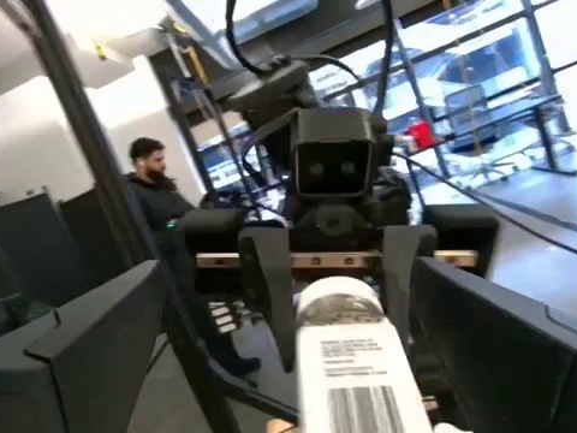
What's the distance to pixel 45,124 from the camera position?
Approx. 359.9 centimetres.

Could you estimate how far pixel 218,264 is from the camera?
Approx. 24.1 centimetres.

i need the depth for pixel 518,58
Approx. 447.6 centimetres.

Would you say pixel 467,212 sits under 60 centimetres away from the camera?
Yes.

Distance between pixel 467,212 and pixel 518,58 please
Approx. 519.2 centimetres.

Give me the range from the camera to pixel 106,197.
Approx. 57.1 centimetres.

